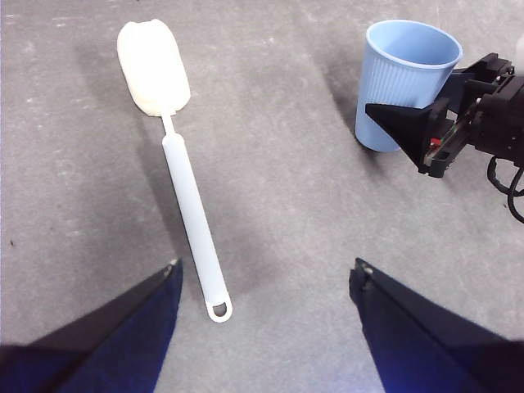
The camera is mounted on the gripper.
(1) If I poke the cup seen at <413, 51> on its left side, will it slide toward the centre of the photo?
Solution: No.
(2) With pixel x growing to the right, is the brush handle seen at <191, 209>'s x-coordinate smaller or larger than the gripper's in the camera image?
Solution: Smaller.
(3) Swinging the camera right or left would put the cup seen at <413, 51> closer to the centre of view. Which is it?
Solution: Right.
